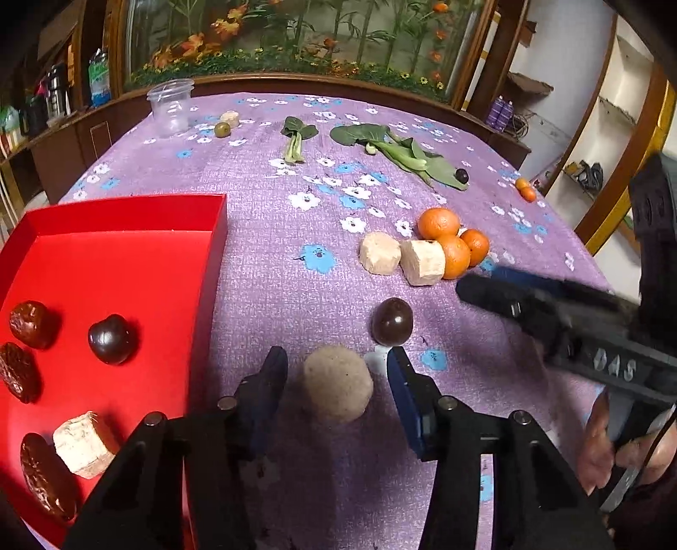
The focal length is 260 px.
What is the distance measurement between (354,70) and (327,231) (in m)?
1.249

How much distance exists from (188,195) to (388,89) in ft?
4.251

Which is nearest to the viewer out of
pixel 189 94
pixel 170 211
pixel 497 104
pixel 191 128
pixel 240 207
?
pixel 170 211

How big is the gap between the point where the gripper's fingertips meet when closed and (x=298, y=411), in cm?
3.6

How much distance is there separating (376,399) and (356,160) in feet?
0.910

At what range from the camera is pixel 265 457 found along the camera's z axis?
10.1 cm

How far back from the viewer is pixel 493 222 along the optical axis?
0.282 metres

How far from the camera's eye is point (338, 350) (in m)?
0.109

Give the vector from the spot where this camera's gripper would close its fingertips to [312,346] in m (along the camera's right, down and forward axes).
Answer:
(-0.014, 0.000, 0.013)

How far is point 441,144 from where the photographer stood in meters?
0.452

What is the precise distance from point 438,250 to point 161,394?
19.1cm

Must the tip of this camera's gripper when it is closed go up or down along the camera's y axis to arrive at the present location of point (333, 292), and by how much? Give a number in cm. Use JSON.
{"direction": "up", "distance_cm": 3.0}

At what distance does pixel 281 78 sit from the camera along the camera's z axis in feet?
2.824

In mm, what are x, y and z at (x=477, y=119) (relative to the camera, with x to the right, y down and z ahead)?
(837, -990, 1158)

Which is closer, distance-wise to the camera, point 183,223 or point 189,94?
point 183,223

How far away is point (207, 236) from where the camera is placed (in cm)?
17.3

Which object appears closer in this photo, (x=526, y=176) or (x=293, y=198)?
(x=293, y=198)

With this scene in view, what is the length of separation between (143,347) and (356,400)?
12.0 cm

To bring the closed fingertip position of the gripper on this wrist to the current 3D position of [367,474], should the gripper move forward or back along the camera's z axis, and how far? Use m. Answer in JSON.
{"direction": "back", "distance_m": 0.028}

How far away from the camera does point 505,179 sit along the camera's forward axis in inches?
16.85

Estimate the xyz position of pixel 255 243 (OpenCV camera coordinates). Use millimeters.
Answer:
(-60, -30, 183)

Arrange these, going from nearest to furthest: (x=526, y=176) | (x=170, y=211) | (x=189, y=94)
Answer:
1. (x=170, y=211)
2. (x=189, y=94)
3. (x=526, y=176)

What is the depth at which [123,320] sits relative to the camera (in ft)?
0.343

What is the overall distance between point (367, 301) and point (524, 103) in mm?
1918

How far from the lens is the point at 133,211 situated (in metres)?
0.146

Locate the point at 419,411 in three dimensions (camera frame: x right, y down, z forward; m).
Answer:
(0.026, 0.040, 0.073)

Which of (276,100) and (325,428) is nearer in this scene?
(325,428)
